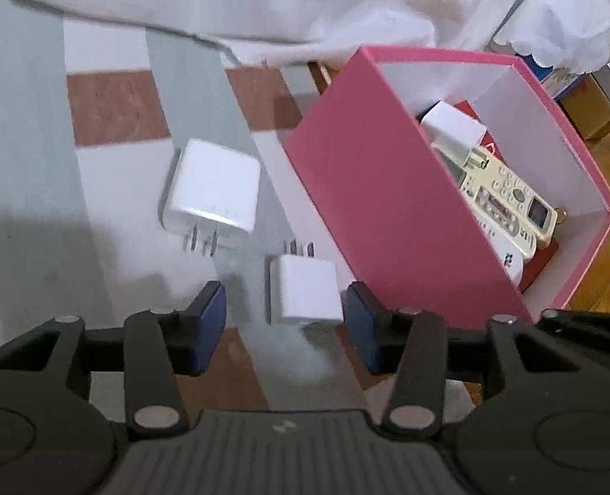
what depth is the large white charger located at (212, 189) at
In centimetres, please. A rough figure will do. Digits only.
25
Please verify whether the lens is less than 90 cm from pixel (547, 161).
Yes.
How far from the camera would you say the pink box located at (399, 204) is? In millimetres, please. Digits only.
259
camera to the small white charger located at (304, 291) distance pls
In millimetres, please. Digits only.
263
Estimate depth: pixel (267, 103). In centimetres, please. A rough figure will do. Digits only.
35
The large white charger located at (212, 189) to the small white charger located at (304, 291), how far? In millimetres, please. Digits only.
82
